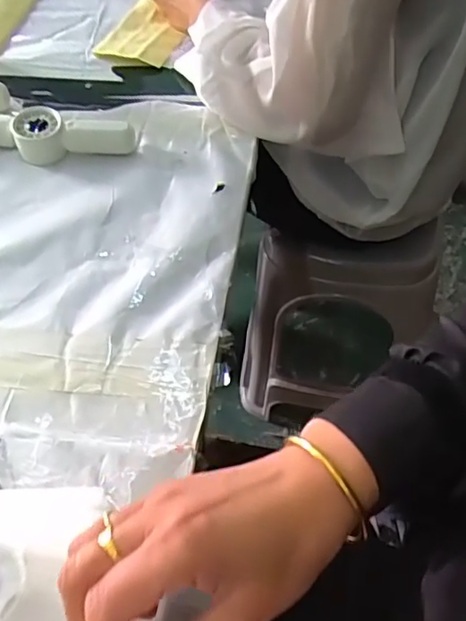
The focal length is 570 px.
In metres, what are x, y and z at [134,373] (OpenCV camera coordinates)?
(-0.070, 0.045, 0.413)

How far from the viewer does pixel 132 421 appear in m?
0.39

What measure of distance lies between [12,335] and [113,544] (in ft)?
0.73

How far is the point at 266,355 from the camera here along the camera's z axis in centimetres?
104.3

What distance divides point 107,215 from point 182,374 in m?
0.18

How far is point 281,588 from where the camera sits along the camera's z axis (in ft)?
0.85

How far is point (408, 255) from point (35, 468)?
623 millimetres

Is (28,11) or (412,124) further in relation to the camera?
(28,11)

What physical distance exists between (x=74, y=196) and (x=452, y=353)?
0.36 m

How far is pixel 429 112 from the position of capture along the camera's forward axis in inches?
24.21

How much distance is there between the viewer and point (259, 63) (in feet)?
1.81

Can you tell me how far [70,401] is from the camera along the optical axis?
1.313 feet

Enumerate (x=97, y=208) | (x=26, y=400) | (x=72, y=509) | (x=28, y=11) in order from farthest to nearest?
(x=28, y=11)
(x=97, y=208)
(x=26, y=400)
(x=72, y=509)

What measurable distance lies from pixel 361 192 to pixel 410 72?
0.16 meters

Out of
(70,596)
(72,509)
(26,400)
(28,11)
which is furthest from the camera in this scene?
(28,11)

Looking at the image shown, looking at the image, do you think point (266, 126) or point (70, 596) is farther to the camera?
point (266, 126)

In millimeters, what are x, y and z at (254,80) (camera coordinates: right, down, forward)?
(21, -226, 557)

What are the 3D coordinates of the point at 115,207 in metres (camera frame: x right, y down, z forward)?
(-0.105, -0.093, 0.517)

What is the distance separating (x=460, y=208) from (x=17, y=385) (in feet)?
4.43

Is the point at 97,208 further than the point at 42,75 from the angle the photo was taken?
No

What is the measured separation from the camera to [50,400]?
40.2 centimetres

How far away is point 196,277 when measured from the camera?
46.5 cm

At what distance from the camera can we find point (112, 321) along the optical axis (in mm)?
439
